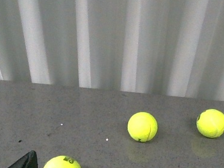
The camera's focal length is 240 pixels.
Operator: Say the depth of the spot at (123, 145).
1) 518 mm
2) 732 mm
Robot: 1) 518 mm
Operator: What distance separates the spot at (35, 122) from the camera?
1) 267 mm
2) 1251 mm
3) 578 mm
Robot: 3) 578 mm
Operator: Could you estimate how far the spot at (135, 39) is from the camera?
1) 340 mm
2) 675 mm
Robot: 2) 675 mm
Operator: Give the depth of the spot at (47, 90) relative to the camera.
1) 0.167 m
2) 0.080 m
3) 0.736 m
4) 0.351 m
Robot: 3) 0.736 m
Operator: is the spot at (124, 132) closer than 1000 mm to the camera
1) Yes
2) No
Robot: 1) Yes
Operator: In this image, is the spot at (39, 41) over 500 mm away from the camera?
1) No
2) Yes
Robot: 2) Yes
